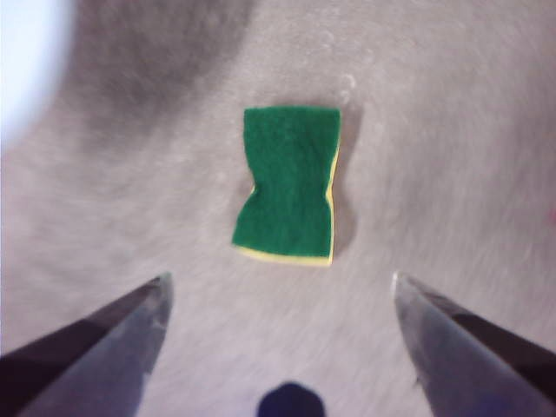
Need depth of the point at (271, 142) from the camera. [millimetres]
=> 263 mm.
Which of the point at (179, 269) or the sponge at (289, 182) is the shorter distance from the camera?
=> The sponge at (289, 182).
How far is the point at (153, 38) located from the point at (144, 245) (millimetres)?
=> 176 mm.
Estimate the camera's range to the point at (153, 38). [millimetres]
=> 337 mm.
